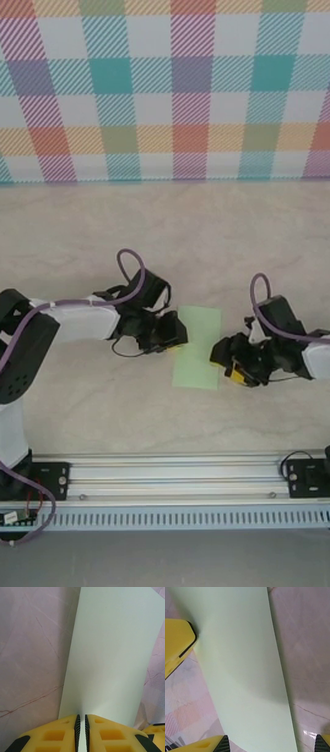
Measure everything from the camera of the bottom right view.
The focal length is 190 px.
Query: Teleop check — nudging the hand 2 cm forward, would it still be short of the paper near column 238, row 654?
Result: yes
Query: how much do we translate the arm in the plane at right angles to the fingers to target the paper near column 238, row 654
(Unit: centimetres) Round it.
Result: 2 cm to the left, then 3 cm up
